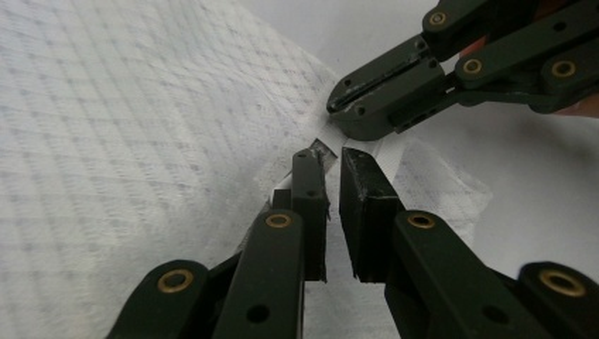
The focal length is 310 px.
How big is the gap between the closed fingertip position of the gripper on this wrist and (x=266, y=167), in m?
0.022

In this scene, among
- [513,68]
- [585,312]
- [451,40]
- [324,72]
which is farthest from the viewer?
[324,72]

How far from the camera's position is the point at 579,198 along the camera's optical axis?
178 mm

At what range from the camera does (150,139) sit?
10.1 cm

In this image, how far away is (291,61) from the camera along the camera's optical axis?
0.435 ft

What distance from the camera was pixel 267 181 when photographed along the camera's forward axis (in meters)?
0.112

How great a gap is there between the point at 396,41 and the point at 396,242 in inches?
5.13

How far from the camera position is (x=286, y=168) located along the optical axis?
0.381 ft

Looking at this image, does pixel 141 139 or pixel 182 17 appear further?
pixel 182 17

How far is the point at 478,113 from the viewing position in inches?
6.61

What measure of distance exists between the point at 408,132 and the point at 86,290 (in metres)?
0.135

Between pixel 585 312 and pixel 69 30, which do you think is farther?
pixel 69 30

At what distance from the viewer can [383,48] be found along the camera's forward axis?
6.16 inches

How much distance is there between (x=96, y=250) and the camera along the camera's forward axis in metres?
0.086

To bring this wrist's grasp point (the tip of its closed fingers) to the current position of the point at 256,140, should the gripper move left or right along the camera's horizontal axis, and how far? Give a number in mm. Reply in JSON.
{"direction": "left", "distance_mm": 26}

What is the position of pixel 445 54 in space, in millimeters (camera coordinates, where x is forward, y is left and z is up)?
(116, -55, 44)

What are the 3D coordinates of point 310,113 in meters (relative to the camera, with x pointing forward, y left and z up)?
(0.127, -0.004, 0.023)

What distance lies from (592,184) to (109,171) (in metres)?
0.255

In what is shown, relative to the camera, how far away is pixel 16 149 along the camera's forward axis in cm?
8.7

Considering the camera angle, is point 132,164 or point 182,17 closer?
point 132,164

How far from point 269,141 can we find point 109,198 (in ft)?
0.181

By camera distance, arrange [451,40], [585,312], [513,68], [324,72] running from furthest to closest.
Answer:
[324,72] > [451,40] > [513,68] > [585,312]

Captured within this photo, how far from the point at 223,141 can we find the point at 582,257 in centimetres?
19.5

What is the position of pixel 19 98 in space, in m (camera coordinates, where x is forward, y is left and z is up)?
(0.092, 0.085, 0.022)

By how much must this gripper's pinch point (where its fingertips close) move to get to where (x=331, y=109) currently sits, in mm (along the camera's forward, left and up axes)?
(6, -2, 25)

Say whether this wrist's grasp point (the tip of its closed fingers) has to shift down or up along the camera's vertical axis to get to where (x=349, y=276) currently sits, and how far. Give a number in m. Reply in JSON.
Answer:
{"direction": "down", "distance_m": 0.037}
